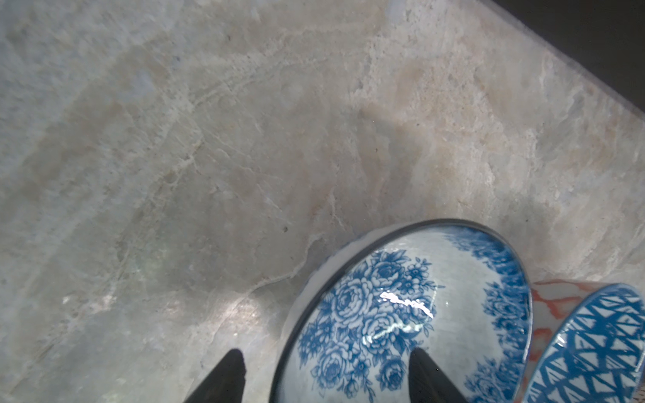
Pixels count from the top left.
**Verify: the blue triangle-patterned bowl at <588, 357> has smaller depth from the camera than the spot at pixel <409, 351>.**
nope

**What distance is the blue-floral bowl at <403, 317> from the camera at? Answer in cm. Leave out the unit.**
14.4

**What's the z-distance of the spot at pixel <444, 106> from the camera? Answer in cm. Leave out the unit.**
14.9

